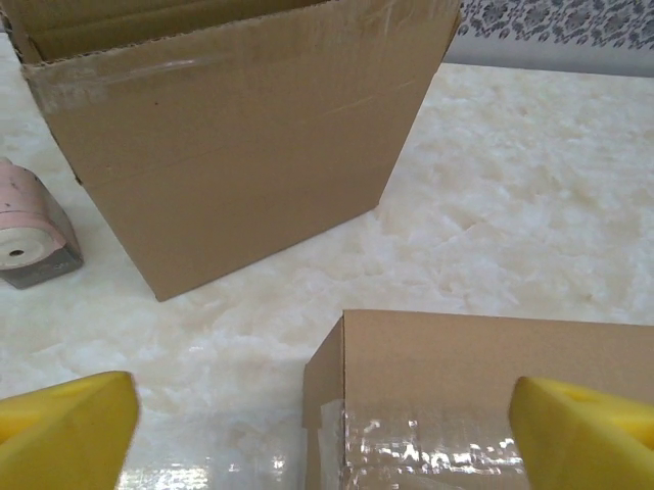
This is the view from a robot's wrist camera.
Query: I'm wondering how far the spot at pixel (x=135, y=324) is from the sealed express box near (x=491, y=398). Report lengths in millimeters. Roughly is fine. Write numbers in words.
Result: Two hundred seventy-nine millimetres.
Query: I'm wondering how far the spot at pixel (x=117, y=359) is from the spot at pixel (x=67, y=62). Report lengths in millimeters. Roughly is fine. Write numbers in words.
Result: Two hundred forty-five millimetres.
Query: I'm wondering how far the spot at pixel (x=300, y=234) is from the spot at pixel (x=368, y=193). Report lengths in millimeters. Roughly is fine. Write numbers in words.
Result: Seventy-four millimetres.
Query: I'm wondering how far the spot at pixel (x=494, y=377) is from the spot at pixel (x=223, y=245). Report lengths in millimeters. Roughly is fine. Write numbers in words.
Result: Two hundred thirteen millimetres.
